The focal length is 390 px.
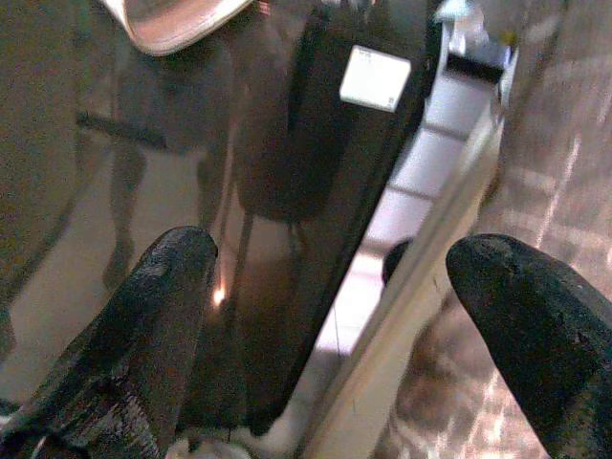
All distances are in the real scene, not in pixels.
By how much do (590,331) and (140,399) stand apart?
0.235 feet

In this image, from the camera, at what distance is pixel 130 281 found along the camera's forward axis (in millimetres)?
72

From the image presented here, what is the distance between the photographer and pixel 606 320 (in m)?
0.06

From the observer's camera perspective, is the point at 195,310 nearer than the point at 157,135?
Yes

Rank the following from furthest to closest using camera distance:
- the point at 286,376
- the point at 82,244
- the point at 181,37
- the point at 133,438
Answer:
the point at 286,376, the point at 82,244, the point at 181,37, the point at 133,438

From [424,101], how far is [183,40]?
217 millimetres

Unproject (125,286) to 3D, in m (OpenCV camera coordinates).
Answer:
(-0.033, 0.011, 0.071)

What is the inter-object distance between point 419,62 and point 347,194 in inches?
5.65

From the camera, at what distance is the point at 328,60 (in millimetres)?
330

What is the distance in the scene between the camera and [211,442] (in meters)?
0.71

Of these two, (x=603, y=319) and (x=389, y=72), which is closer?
(x=603, y=319)

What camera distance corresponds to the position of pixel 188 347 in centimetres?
8.4

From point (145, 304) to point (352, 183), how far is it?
13.85 inches

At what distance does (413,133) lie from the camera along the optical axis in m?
0.38

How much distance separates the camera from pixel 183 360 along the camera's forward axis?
0.260ft

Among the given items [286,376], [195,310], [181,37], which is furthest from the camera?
[286,376]

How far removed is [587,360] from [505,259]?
2.6 cm

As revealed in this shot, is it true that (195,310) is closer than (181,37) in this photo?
Yes

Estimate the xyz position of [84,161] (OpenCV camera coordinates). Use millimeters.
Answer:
(-215, -63, 377)

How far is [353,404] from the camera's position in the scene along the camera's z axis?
1.792ft

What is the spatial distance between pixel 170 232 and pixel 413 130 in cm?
32.6

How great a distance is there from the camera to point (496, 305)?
0.271 ft

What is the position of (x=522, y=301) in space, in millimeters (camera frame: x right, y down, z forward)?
(42, 15, 75)
